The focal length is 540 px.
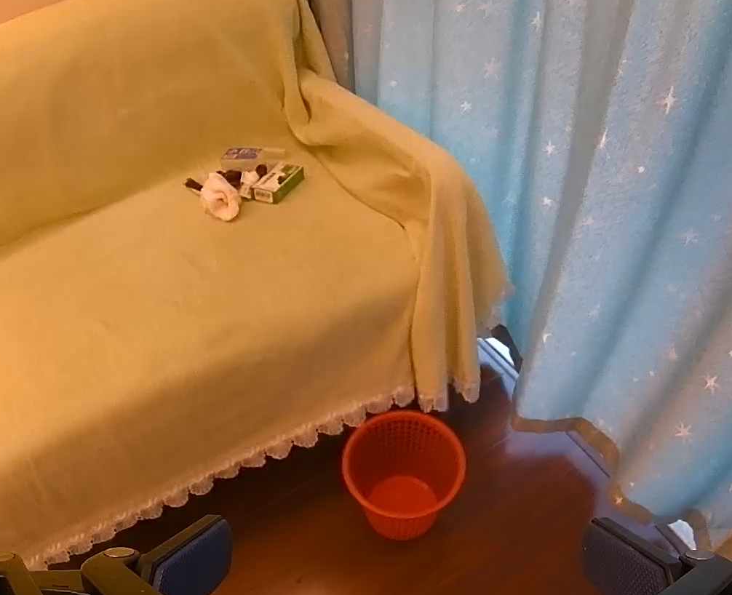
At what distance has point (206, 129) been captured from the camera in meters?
1.14

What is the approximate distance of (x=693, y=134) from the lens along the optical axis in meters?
0.61

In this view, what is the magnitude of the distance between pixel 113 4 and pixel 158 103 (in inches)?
9.90

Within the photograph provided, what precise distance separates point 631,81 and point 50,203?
3.527ft

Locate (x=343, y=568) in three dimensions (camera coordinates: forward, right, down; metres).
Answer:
(1.057, -0.055, 0.565)

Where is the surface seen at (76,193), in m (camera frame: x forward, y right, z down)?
(1.044, -0.610, -0.244)

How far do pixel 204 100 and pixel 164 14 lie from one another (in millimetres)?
220

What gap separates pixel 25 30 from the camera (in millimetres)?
863

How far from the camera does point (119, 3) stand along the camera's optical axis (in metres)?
0.94

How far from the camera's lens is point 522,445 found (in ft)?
4.11

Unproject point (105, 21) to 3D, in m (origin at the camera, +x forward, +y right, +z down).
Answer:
(0.933, -0.529, -0.584)

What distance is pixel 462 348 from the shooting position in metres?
1.04

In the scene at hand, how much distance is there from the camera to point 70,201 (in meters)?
1.04

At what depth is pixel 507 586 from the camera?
1012mm

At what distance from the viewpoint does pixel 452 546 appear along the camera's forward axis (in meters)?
1.09

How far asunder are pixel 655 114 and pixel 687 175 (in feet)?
0.36
